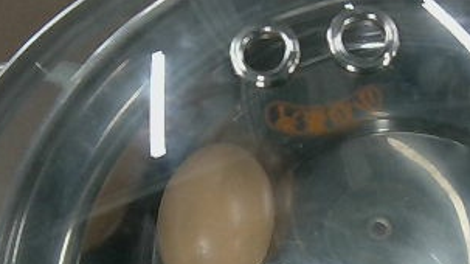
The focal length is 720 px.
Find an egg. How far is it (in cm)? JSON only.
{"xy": [217, 201], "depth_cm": 22.6}
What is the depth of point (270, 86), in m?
0.21
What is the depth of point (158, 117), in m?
0.21
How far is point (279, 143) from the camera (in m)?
0.22
